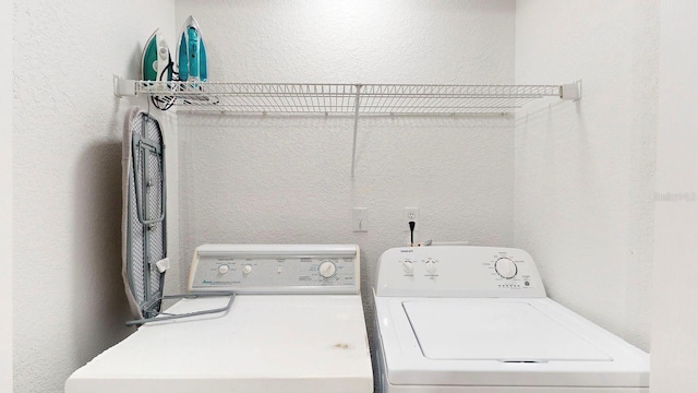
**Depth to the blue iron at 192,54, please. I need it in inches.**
63.4 in

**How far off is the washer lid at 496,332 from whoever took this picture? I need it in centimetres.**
125.9 cm

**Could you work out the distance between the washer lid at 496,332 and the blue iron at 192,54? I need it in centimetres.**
133.1 cm

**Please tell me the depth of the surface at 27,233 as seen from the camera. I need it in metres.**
1.047 m

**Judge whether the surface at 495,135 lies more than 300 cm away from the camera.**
no

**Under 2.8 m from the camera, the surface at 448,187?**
yes

